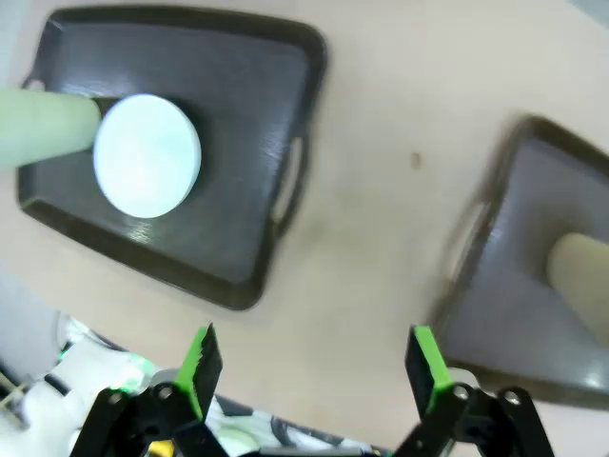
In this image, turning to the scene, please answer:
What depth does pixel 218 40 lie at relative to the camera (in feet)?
1.013

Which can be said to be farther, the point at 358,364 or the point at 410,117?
the point at 358,364

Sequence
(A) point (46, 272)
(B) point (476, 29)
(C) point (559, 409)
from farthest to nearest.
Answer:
(A) point (46, 272) → (C) point (559, 409) → (B) point (476, 29)

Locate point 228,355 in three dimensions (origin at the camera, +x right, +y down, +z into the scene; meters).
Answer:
(-0.086, 0.148, 0.420)

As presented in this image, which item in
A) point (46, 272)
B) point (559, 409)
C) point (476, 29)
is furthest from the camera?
point (46, 272)

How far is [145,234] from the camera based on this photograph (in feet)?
1.304

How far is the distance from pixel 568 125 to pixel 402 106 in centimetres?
16.5

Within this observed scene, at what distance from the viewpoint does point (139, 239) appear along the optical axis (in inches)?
15.79

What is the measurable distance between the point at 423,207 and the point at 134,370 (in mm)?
518

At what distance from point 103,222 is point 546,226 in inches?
20.29

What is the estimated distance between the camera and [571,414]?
306 millimetres

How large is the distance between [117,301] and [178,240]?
0.169m

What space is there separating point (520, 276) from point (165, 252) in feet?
1.287

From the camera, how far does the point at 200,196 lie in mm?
362

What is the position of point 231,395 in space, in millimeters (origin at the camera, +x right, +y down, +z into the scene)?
(-90, 217, 444)

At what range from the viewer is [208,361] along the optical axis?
11.5cm

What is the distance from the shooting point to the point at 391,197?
30.9 cm

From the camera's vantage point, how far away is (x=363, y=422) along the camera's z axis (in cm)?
39.3

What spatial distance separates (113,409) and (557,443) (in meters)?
0.542

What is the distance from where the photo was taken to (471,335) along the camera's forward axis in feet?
1.059

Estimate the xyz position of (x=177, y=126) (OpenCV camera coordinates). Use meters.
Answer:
(-0.119, -0.113, 0.321)

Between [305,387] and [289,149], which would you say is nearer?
[289,149]

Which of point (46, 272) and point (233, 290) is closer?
point (233, 290)
